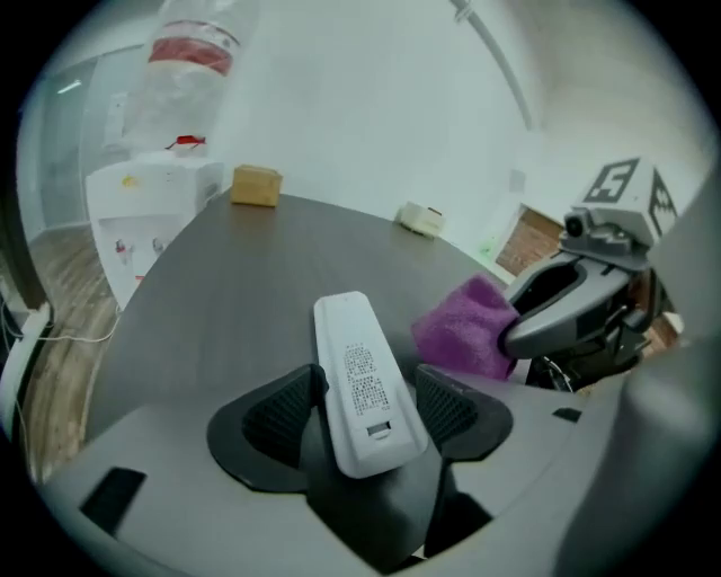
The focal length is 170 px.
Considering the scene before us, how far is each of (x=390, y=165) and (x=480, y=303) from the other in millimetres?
796

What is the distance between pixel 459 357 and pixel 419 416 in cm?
5.1

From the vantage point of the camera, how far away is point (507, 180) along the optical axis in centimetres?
108.3

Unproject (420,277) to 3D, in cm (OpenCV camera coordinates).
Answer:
(11.4, -1.5, 32.5)

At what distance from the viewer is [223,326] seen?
10.5cm

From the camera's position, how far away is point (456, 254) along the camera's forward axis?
2.538 ft

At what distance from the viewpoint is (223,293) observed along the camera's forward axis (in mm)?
129

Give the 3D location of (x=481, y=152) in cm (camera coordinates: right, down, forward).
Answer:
(78.2, -87.7, 81.1)

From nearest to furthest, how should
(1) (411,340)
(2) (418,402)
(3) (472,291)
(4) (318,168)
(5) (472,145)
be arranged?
(2) (418,402) → (3) (472,291) → (1) (411,340) → (4) (318,168) → (5) (472,145)

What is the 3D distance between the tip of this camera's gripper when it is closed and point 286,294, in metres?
0.107

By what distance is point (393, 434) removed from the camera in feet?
0.225

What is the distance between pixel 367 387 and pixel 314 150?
72.2 cm

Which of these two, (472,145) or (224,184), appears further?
(472,145)

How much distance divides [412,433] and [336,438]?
0.039 meters

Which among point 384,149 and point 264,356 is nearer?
point 264,356

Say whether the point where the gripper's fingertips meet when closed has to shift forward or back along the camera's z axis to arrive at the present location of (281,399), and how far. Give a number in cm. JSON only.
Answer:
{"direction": "back", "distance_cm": 5.3}

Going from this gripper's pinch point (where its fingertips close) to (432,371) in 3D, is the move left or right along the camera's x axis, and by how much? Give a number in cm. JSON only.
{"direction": "right", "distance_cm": 2.9}

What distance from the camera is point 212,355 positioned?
8.5cm

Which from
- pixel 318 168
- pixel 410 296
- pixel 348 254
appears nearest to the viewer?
pixel 410 296

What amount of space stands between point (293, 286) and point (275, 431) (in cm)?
14.0

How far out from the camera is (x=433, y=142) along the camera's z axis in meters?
0.667

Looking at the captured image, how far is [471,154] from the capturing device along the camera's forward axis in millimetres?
794

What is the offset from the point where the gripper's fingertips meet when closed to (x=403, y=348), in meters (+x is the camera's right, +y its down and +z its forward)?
(0.031, 0.008, 0.045)

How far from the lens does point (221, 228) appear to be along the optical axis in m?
0.217

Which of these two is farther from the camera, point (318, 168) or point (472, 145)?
point (472, 145)

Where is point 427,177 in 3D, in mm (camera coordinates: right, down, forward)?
(343, -575, 783)

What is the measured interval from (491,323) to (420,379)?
0.061 m
